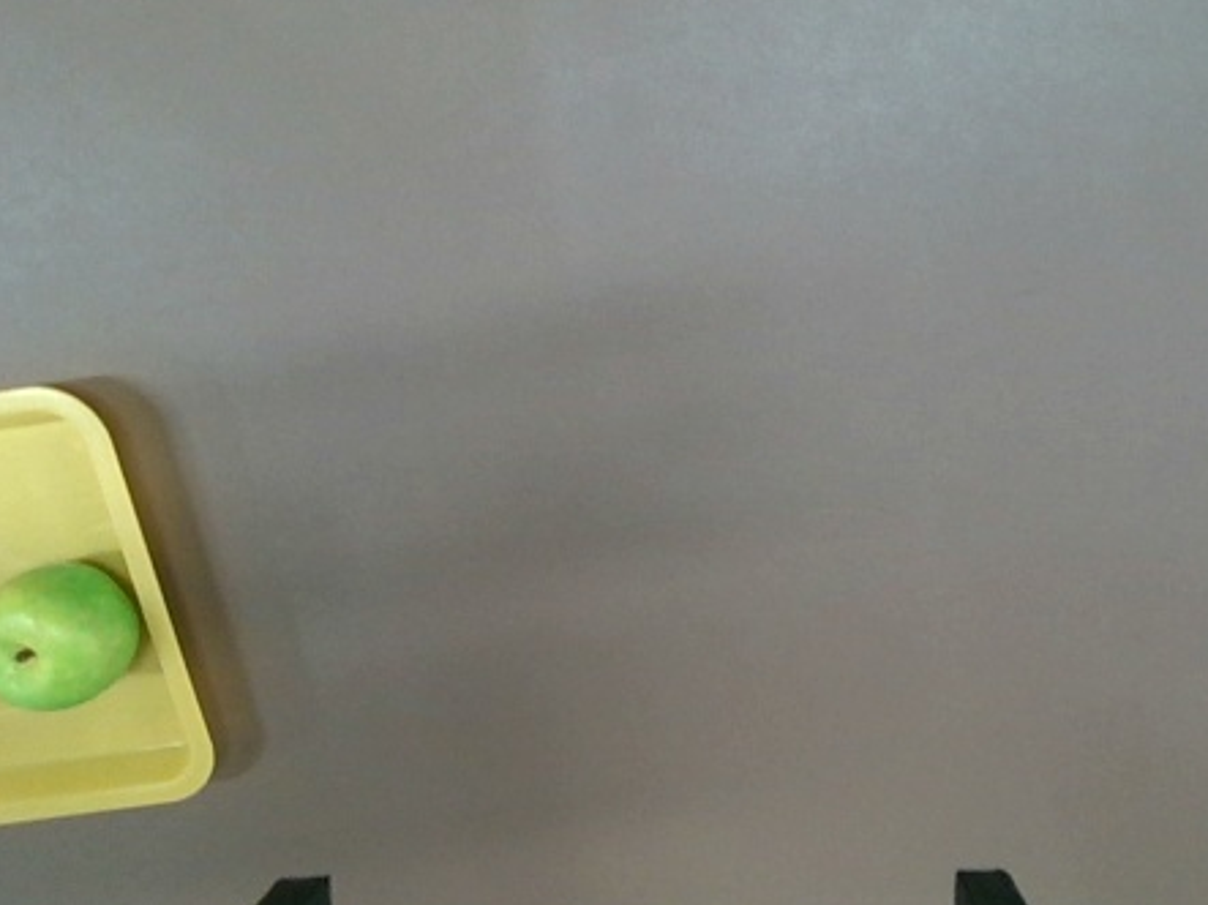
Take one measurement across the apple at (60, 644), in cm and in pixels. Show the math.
Real span ~ 7.9 cm
Opposite edges: (8, 581), (102, 694)
Span in pixels = sqrt((102 - 8)**2 + (694 - 581)**2) = 147 px
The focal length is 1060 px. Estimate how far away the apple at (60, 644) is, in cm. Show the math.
Distance from the camera = focal length * real span / span in pixels = 1060 * 7.9 / 147 = 57.0 cm
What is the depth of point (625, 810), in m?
0.68
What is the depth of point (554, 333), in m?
0.59
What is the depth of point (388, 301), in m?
0.58
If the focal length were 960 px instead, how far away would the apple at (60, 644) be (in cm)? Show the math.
Distance from the camera = focal length * real span / span in pixels = 960 * 7.9 / 147 = 51.6 cm
